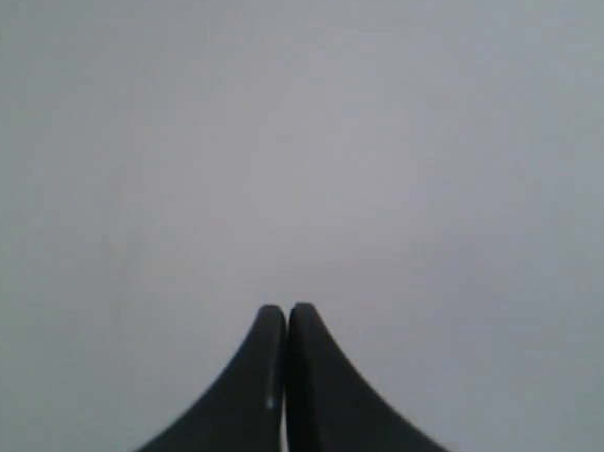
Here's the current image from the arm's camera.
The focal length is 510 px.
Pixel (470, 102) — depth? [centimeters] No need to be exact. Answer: Somewhere near 39 centimeters.
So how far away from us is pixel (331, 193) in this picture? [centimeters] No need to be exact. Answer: Roughly 38 centimeters from the viewpoint.
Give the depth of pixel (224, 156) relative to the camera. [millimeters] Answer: Somewhere near 390 millimeters.
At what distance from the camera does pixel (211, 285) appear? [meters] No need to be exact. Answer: Around 0.37 meters.
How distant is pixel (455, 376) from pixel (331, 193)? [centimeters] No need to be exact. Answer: 15 centimeters or so.
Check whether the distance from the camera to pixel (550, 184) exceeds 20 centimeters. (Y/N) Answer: Y
